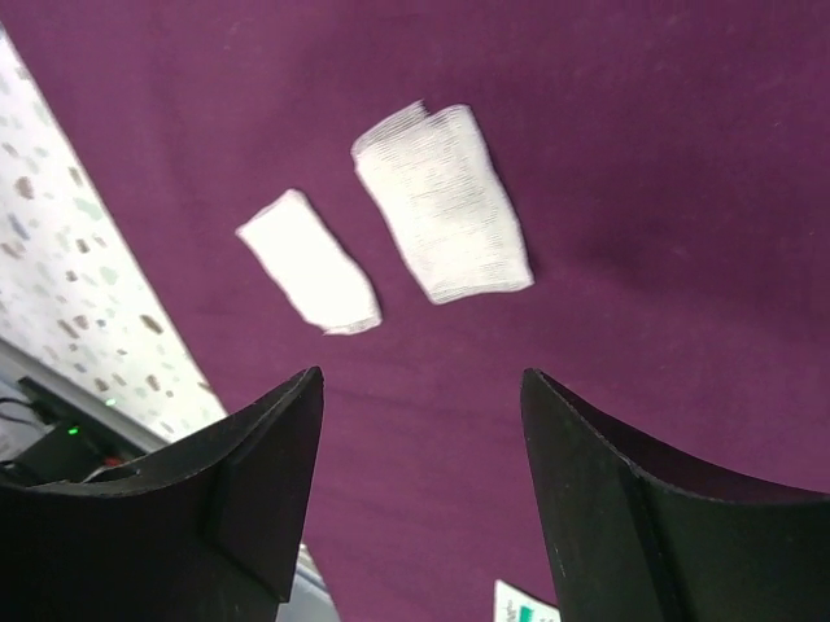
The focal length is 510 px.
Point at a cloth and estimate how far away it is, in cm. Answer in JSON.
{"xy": [424, 169], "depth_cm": 17.6}
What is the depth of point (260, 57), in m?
0.18
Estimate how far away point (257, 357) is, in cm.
29.8
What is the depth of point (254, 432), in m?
0.10
